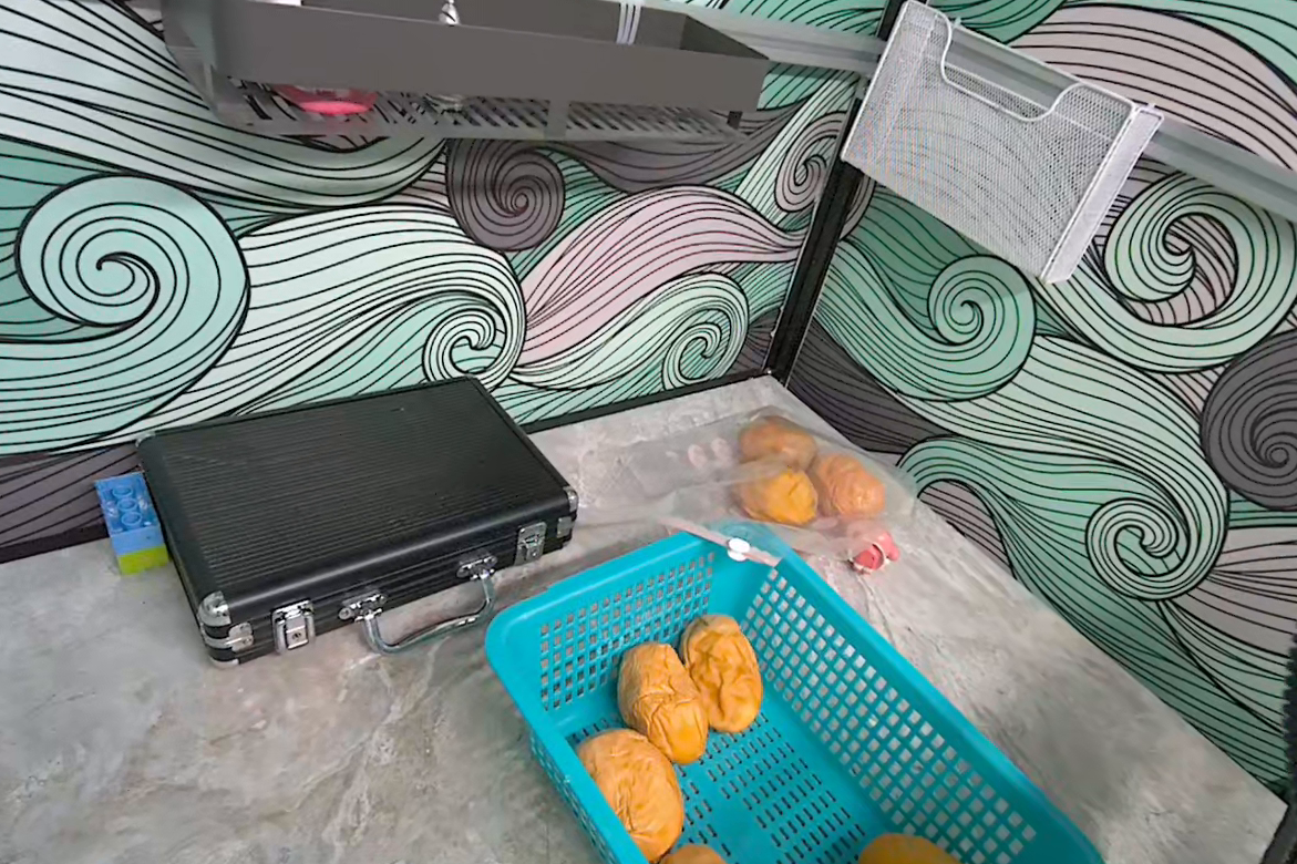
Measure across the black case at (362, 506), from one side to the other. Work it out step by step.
Actual size ~ 22.1 cm
Opposite edges: (344, 401), (388, 649)
Size in pixels = sqrt((388 - 344)**2 + (649 - 401)**2) = 252 px
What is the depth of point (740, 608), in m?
0.638
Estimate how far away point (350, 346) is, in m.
0.673
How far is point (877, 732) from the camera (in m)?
0.555
